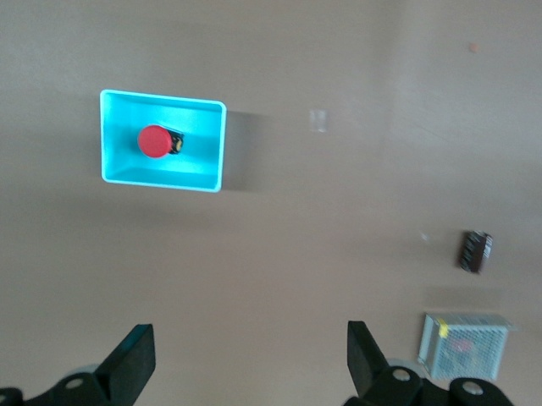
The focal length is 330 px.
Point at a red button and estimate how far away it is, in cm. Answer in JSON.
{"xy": [155, 139], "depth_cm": 38.2}
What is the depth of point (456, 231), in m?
0.511
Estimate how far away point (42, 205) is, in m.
0.472
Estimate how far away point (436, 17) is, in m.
0.435
